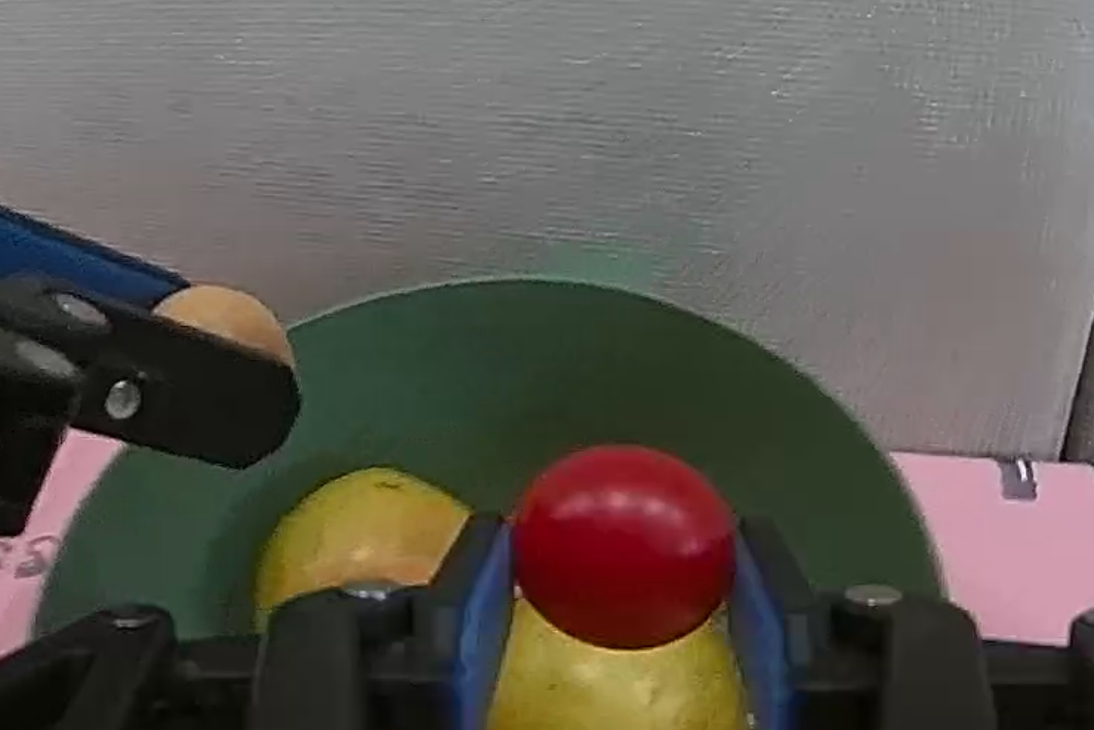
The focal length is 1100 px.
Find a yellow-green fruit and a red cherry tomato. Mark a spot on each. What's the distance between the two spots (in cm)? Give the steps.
Yellow-green fruit: at (373, 523), depth ≈ 25.2 cm
Red cherry tomato: at (621, 542), depth ≈ 12.5 cm
Difference across the image ≈ 6.7 cm
Depth difference = 25.2 - 12.5 = 12.7 cm
Straight-line distance = √(difference across the image² + depth difference²) = √(6.7² + 12.7²) = 14.4 cm
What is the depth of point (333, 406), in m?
0.279
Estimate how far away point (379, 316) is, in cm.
27.6
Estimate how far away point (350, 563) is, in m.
0.244
